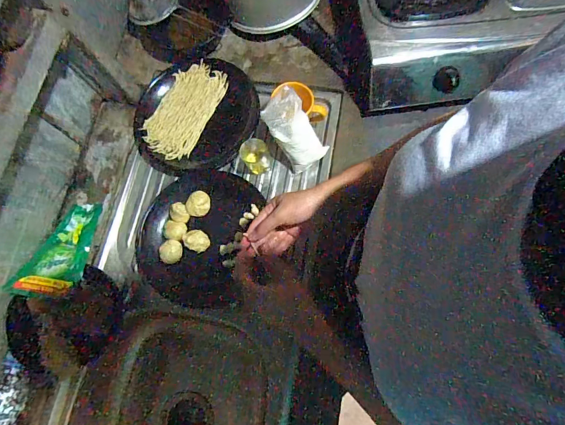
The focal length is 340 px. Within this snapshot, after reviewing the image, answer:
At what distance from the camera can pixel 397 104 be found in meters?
0.656

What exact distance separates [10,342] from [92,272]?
0.164 meters

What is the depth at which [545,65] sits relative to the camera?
21.8 centimetres

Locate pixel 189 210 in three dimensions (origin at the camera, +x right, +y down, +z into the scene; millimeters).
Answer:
(-175, -4, 656)

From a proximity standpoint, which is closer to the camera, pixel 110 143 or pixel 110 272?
pixel 110 272

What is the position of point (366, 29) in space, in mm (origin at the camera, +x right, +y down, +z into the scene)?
(149, -323, 589)

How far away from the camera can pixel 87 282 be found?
620 mm

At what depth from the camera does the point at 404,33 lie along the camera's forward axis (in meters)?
0.586

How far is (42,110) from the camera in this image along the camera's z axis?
601mm

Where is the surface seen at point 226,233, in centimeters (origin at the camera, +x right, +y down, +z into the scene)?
(-10.5, 3.9, 64.7)

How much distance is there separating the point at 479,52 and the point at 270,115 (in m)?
0.386

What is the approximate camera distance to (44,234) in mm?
641

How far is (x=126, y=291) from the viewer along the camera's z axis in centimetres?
62.8

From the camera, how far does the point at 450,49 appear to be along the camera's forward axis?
585mm

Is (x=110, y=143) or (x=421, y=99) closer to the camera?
(x=421, y=99)

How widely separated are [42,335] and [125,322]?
0.434ft

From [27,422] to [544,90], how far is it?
0.822 m

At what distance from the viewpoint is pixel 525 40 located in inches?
22.40

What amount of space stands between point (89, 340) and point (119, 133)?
403 millimetres

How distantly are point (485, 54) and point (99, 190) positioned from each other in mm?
764

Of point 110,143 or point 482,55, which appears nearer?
point 482,55
